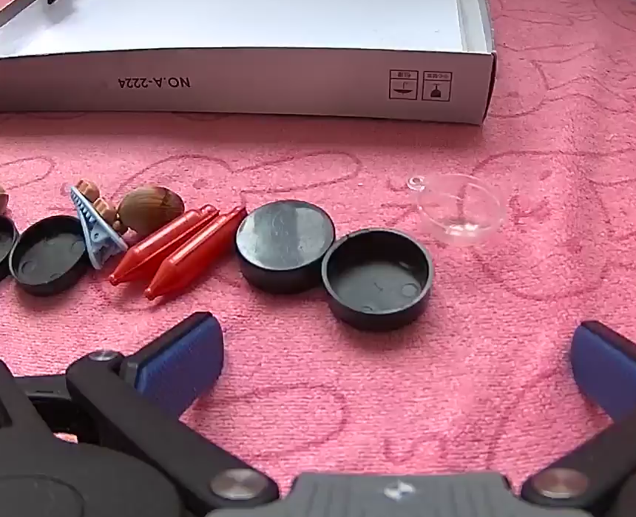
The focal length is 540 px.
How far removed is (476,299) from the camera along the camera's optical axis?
169 mm

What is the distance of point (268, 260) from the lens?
17.3cm

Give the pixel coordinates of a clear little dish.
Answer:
(461, 207)

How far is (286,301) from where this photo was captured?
174 mm

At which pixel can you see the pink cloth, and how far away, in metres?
[631,181], 0.200 metres

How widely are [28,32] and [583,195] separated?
0.353 m

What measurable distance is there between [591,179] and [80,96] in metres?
0.241

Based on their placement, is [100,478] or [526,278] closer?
[100,478]

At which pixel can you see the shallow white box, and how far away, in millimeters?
(231, 89), 234 millimeters

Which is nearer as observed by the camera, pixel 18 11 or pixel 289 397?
pixel 289 397

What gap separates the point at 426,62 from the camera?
211 mm

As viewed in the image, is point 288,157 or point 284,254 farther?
point 288,157

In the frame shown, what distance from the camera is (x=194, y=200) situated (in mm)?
210

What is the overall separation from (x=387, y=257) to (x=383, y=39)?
168 millimetres

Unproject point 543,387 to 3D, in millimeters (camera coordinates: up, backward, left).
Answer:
(-38, -144, -62)

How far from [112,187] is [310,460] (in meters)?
0.139

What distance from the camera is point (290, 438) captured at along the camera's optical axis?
143 mm

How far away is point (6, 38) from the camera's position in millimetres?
299

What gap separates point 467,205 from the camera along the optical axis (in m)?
0.197

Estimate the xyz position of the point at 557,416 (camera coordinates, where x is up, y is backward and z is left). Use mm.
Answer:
(-45, -137, -64)
